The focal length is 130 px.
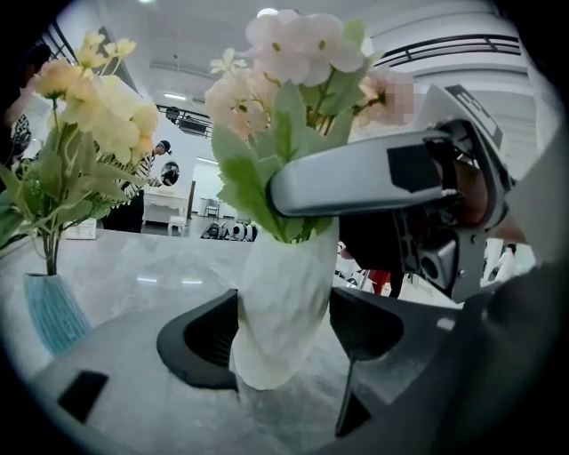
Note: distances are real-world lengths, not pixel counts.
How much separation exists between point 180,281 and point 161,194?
131.02 inches

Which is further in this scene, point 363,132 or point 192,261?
point 363,132

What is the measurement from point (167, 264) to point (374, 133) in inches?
120.71

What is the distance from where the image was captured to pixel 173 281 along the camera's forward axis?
231 mm

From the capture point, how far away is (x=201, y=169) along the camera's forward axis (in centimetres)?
455.1

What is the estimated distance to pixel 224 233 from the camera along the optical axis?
2.543 m

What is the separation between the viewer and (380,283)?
154.5cm

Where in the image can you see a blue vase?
[50, 310]

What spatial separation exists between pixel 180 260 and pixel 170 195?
3248 millimetres

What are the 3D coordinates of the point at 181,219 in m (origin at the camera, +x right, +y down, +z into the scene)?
(-1.937, -0.075, 2.167)

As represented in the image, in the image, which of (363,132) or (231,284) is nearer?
(231,284)

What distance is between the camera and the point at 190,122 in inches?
135.64

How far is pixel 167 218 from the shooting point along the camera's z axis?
7.760 ft

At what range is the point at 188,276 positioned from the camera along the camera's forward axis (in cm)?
26.6

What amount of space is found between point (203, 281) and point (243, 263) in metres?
0.156

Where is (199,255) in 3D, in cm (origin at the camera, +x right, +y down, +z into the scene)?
(-27.3, 10.1, 38.2)

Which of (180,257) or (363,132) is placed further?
(363,132)

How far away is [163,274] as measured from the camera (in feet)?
0.778
